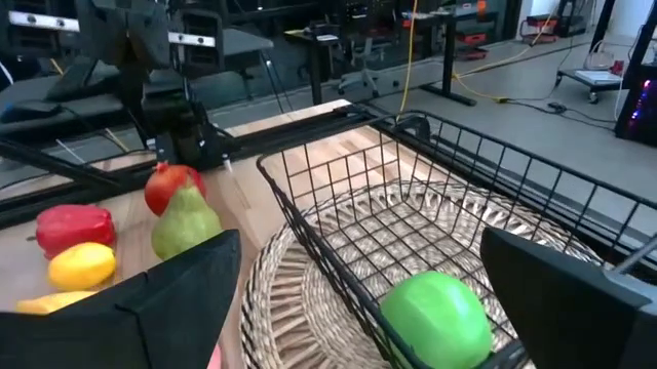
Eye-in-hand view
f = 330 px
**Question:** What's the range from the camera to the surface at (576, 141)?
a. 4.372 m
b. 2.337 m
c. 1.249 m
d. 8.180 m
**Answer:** b

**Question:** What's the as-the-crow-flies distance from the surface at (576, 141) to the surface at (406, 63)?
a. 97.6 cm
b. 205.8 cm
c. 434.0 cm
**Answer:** b

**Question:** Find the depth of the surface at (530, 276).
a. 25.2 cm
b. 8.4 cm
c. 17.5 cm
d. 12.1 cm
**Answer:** b

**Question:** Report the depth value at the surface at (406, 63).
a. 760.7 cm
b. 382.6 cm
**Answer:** b

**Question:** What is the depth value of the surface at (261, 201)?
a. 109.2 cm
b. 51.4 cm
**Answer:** b

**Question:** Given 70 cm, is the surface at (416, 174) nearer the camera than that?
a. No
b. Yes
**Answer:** b

